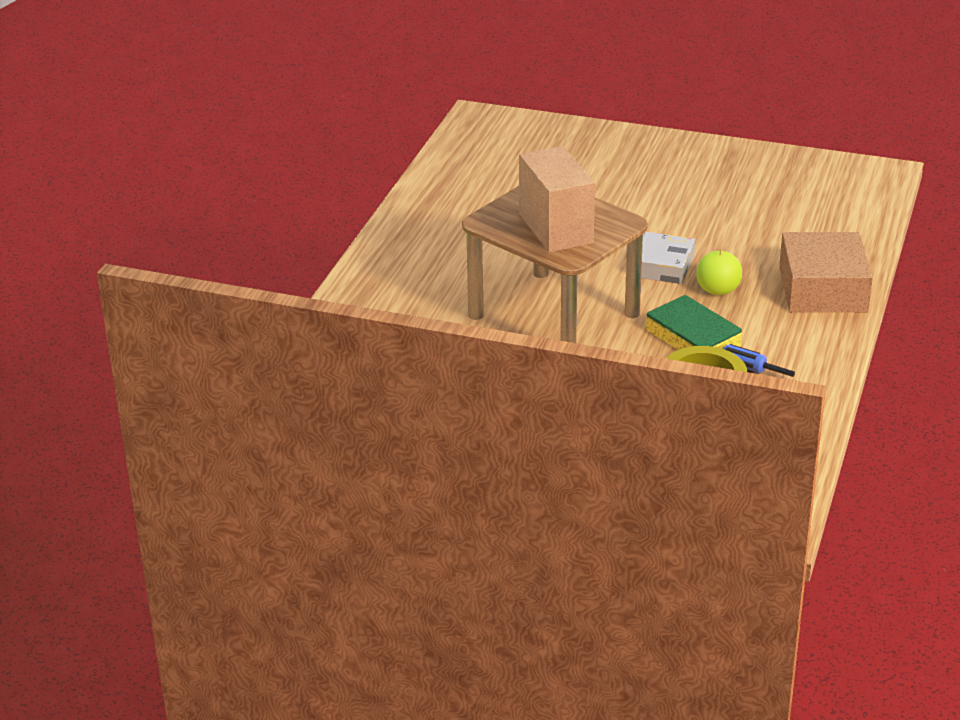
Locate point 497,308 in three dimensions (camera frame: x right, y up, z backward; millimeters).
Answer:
(24, 71, -2590)

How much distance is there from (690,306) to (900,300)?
1786 millimetres

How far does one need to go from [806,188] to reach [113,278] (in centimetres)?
123.4

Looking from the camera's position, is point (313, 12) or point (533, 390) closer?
point (533, 390)

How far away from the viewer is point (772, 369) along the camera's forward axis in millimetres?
2435

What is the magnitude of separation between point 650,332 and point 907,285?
187.0cm

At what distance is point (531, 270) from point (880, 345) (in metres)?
1.592

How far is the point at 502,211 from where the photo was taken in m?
2.516

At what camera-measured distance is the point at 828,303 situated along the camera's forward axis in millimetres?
2558

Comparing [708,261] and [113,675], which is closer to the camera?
[708,261]

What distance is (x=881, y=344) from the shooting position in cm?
405.0

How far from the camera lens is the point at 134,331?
205.5cm

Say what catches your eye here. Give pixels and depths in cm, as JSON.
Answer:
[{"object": "box", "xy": [666, 257], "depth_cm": 264.0}]

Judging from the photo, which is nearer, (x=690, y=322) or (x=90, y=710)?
(x=690, y=322)

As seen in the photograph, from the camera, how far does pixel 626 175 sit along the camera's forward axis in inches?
113.97

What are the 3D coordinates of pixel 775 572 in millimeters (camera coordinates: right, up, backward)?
(309, -222, -1954)

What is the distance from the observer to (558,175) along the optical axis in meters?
2.408

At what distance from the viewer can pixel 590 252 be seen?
242.5cm
